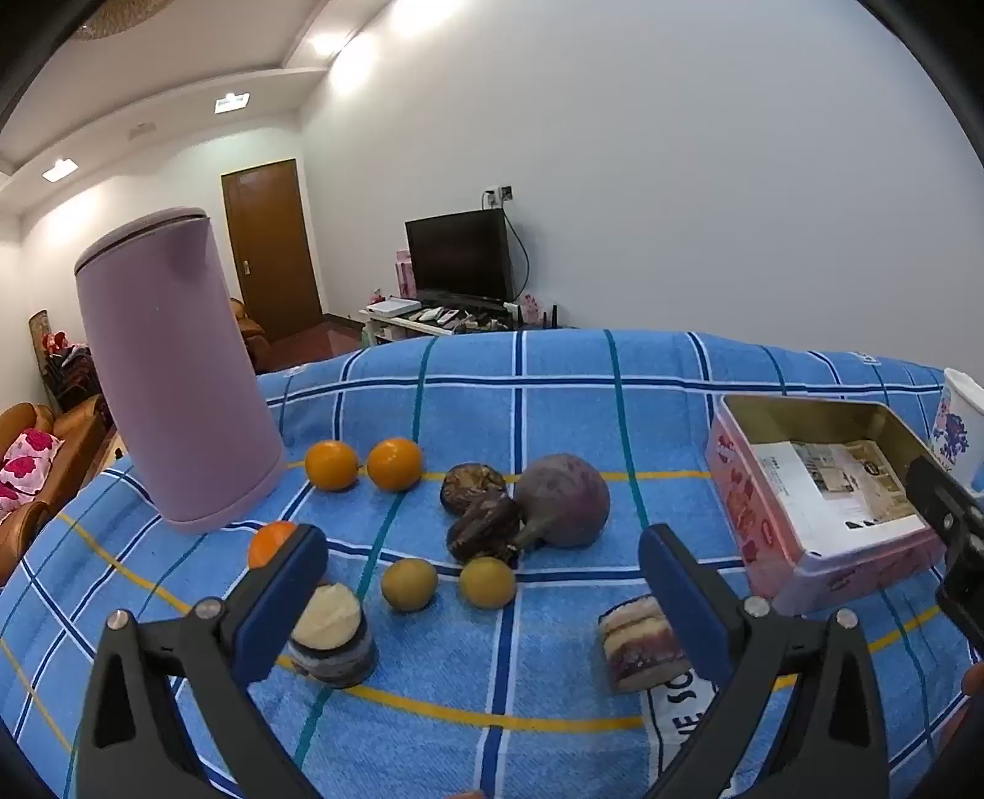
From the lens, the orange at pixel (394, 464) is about 24 centimeters away.
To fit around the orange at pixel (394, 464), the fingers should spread 4 centimeters.
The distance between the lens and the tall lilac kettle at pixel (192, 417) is 20 centimeters.
